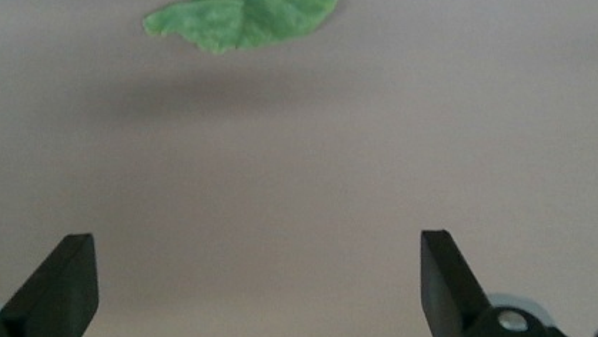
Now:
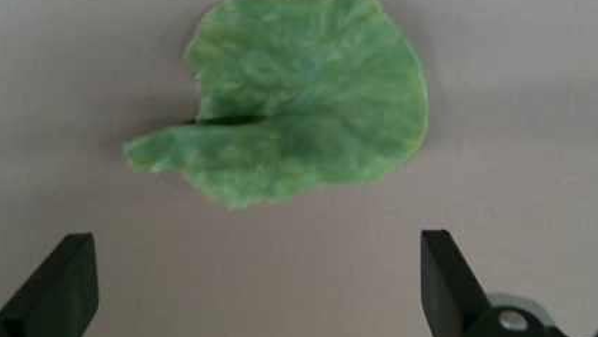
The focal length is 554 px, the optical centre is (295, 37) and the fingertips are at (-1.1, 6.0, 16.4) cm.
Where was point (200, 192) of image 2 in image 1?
[194, 45]
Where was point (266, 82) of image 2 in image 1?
out of view
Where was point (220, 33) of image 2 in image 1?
out of view
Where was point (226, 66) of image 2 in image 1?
out of view
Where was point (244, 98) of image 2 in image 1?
out of view
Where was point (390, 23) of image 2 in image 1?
out of view
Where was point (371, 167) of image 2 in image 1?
[304, 24]
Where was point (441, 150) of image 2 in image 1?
[349, 12]
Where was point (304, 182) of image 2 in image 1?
[262, 37]
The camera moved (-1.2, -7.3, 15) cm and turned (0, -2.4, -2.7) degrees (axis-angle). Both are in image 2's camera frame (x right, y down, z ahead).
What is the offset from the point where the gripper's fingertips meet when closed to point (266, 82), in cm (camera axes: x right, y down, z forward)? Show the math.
Match in image 1: out of view, so can't triangulate
Depth ≈ 26.7 cm
Right of the camera = (x - centre x) * depth / focal length = (266 - 295) * 26.7 / 554 = -1.4 cm
Down from the camera = (y - centre y) * depth / focal length = (82 - 37) * 26.7 / 554 = 2.2 cm
From the fingertips = (right, down, depth) - fingertips = (-1.4, 2.2, 26.7) - (-1.1, 6.0, 16.4) = (-0.3, -3.8, 10.3) cm
Would the fingertips close on that exact spot? no
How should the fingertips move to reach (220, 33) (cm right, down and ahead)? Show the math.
Match in image 1: out of view, so can't triangulate
Depth ≈ 26.0 cm
Right of the camera = (x - centre x) * depth / focal length = (220 - 295) * 26.0 / 554 = -3.5 cm
Down from the camera = (y - centre y) * depth / focal length = (33 - 37) * 26.0 / 554 = -0.2 cm
From the fingertips = (right, down, depth) - fingertips = (-3.5, -0.2, 26.0) - (-1.1, 6.0, 16.4) = (-2.4, -6.2, 9.6) cm
Would the fingertips close on that exact spot? no
